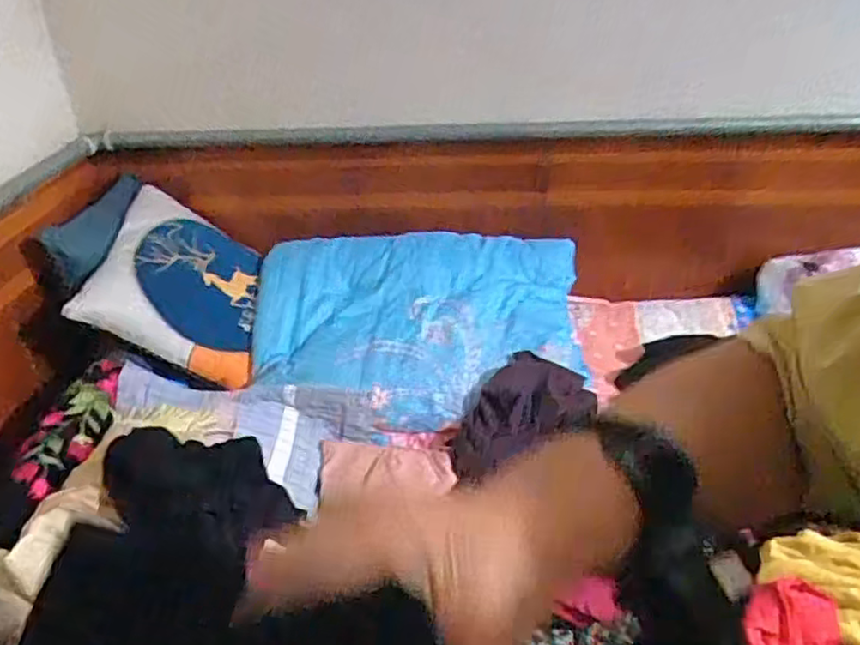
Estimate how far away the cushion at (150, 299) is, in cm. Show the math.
Opposite edges: (89, 277), (251, 382)
Real span ~ 38.7 cm
Span in pixels = sqrt((251 - 89)**2 + (382 - 277)**2) = 193 px
Focal length ~ 690 px
Depth = focal length * real span / span in pixels = 690 * 38.7 / 193 = 138.4 cm
